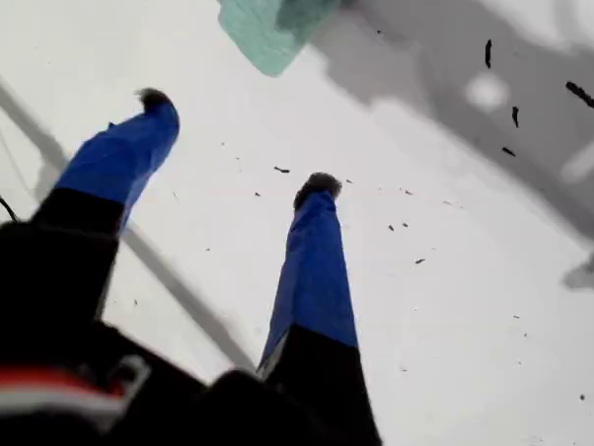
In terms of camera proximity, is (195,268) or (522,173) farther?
(195,268)

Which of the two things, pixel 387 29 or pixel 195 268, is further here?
pixel 195 268

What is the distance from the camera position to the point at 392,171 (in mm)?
243

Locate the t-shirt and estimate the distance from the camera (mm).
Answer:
(264, 17), 235 mm

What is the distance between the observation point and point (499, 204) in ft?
0.723

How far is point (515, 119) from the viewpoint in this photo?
19.8cm

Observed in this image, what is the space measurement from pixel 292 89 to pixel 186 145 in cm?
10.0

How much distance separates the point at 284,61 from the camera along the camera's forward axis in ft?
0.796

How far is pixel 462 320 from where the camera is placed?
0.865 feet

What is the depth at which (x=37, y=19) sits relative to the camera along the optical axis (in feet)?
1.100

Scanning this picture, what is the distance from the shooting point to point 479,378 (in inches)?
10.86

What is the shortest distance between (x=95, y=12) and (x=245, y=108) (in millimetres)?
118

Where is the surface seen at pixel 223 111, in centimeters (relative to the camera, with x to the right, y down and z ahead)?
(-4.3, -6.6, 28.4)

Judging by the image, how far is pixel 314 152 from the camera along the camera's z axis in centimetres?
26.3

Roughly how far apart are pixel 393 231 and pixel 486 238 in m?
0.049

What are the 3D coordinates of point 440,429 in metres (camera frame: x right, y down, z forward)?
(0.093, 0.134, 0.316)

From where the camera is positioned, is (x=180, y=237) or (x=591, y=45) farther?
(x=180, y=237)

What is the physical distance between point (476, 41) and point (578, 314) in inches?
5.22
